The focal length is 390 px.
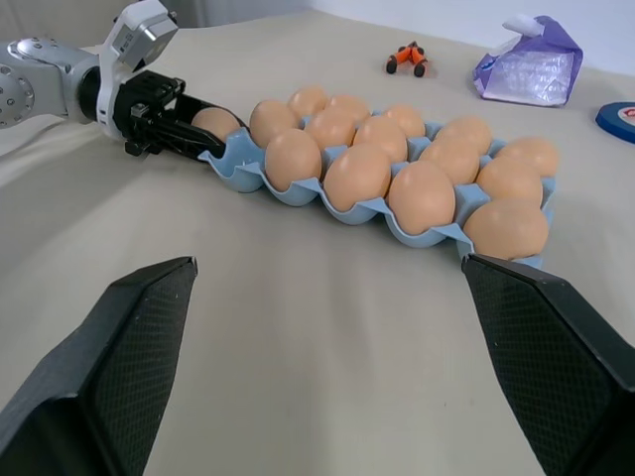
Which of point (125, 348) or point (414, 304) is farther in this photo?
point (414, 304)

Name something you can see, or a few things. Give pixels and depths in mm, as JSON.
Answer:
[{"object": "carton", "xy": [343, 217], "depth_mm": 265}]

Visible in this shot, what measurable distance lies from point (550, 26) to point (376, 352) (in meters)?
0.51

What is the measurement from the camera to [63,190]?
1.021 feet

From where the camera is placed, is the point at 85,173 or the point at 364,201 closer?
the point at 364,201

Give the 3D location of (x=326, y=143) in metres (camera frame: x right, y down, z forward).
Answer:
(0.012, -0.071, 0.305)

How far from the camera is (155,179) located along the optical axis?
324mm

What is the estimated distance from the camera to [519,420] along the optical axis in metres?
0.08

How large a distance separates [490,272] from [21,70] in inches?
14.17

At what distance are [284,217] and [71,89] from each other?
20.9 centimetres

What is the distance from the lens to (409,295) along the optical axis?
0.23 m

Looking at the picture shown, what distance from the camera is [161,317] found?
79mm

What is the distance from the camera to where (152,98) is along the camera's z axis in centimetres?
31.7

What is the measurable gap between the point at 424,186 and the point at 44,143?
0.36m

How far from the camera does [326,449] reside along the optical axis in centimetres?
16.3

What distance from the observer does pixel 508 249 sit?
0.756ft

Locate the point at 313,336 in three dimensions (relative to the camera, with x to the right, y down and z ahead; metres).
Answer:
(0.001, 0.054, 0.206)

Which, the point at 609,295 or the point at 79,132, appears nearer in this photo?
the point at 609,295
